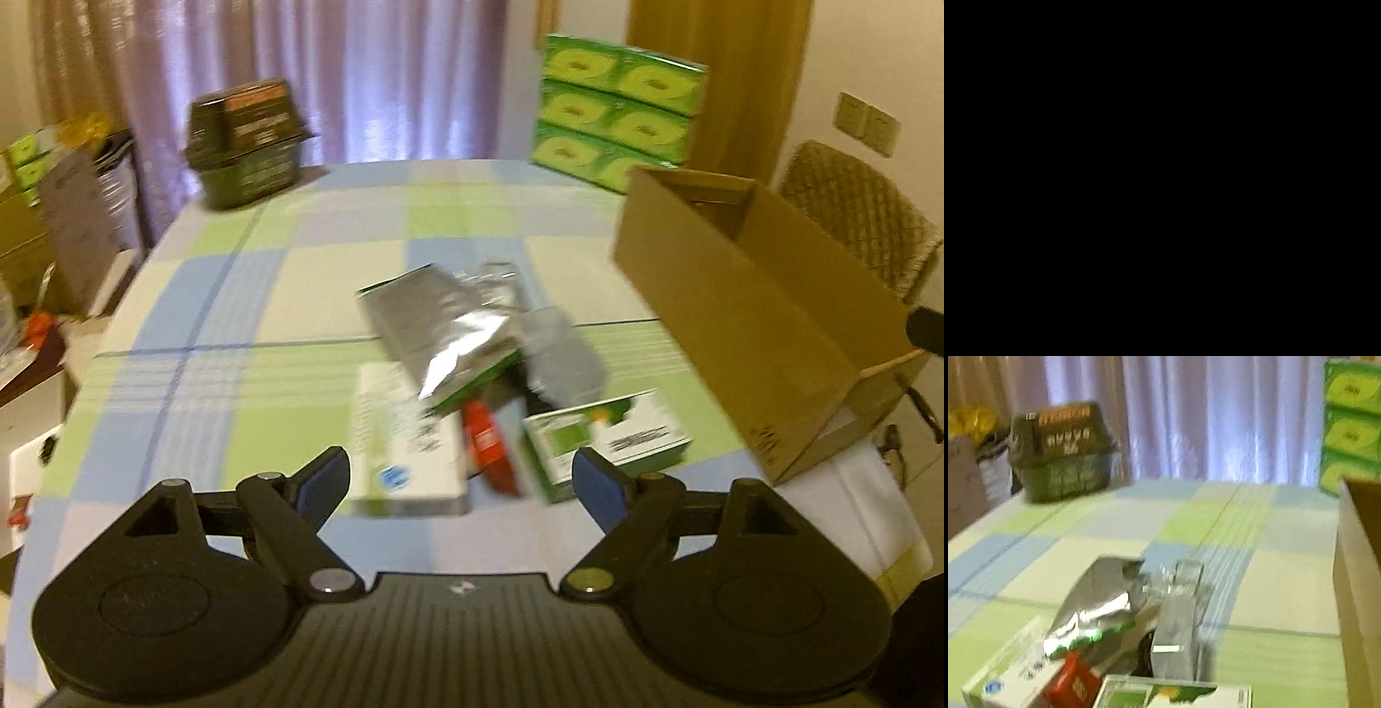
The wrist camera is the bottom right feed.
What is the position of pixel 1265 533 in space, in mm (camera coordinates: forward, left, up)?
(616, -146, 0)

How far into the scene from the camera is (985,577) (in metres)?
0.562

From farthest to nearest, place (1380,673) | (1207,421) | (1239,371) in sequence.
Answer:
(1207,421), (1239,371), (1380,673)

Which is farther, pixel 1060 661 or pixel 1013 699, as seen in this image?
pixel 1060 661

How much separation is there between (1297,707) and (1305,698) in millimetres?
13

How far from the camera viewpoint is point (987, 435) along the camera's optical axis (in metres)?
1.620

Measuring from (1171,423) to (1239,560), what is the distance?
1213 mm

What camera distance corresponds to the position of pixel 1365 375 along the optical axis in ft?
2.015

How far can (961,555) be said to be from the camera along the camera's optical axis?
0.637 metres

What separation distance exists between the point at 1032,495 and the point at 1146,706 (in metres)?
0.598

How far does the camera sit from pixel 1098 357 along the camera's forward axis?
1.583 meters

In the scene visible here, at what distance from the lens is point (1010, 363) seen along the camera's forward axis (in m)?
1.708

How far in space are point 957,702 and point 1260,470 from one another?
1.503 meters

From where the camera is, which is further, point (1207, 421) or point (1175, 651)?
point (1207, 421)

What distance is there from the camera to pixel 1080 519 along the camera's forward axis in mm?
713

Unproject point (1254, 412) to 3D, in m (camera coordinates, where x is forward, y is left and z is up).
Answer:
(1.588, -0.334, 0.464)

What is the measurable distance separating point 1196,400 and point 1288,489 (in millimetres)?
961

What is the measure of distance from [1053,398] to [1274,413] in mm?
882

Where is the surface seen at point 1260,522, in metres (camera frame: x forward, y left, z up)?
(0.657, -0.148, 0.016)

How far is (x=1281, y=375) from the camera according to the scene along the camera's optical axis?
58.67 inches

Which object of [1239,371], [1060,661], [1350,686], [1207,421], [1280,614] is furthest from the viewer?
[1207,421]

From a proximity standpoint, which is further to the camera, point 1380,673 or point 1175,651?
point 1175,651

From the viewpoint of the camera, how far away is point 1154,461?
68.77 inches
